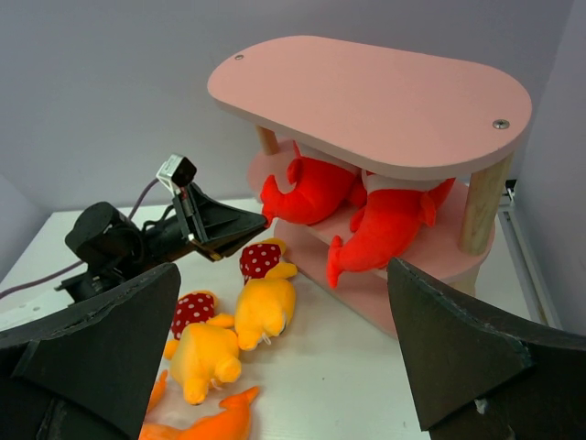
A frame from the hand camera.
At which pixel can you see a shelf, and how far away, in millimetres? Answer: (366, 92), 374 mm
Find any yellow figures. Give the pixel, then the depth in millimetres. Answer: (266, 307), 551 mm
